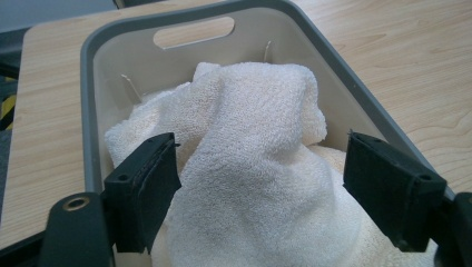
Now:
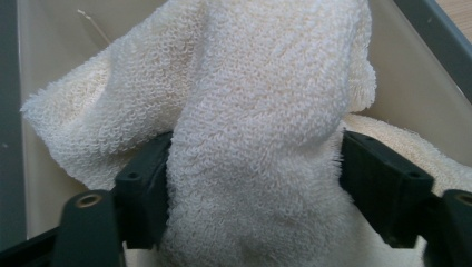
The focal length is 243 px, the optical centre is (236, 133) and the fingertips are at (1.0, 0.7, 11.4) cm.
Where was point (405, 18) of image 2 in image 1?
[342, 84]
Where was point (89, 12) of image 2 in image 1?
[129, 76]
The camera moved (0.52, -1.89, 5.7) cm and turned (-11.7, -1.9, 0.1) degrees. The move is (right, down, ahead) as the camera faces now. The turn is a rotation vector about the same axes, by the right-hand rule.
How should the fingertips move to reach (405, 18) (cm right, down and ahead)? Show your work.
In image 1: (342, 84)
Lens distortion: small
With the camera's turn undone = (342, 84) rotated by (11.7, 1.9, -0.1) degrees = (359, 28)
Shift in x = 359 - 405 = -46 px
Pixels from centre = 359 - 236 = 123 px
Depth = (focal length × move right - pixels from centre × move ahead) / shift = (243 × 0.52 - 123 × 5.7) / (-46) = (126.36 - 701.1) / (-46) = -574.74 / (-46) = 12.5 cm
Right of the camera = (x - centre x) × depth / focal length = (405 - 236) × 12.5 / 243 = 8.7 cm
Down from the camera = (y - centre y) × depth / focal length = (18 - 133) × 12.5 / 243 = -5.9 cm
From the fingertips = (right, down, depth) - fingertips = (8.7, -5.9, 12.5) - (1.0, 0.7, 11.4) = (7.7, -6.6, 1.1) cm
Would the fingertips close on that exact spot? no
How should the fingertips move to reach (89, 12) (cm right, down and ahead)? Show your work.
In image 1: (129, 76)
Lens distortion: small
With the camera's turn undone = (129, 76) rotated by (11.7, 1.9, -0.1) degrees = (131, 22)
Shift in x = 131 - 89 = 42 px
Pixels from centre = 131 - 236 = -105 px
Depth = (focal length × move right - pixels from centre × move ahead) / shift = (243 × 0.52 - (-105) × 5.7) / 42 = (126.36 - (-598.5)) / 42 = 724.86 / 42 = 17.3 cm
Right of the camera ≈ -10.6 cm
Down from the camera ≈ -8.8 cm
From the fingertips = (right, down, depth) - fingertips = (-10.6, -8.8, 17.3) - (1.0, 0.7, 11.4) = (-11.6, -9.5, 5.9) cm
Would the fingertips close on that exact spot? no
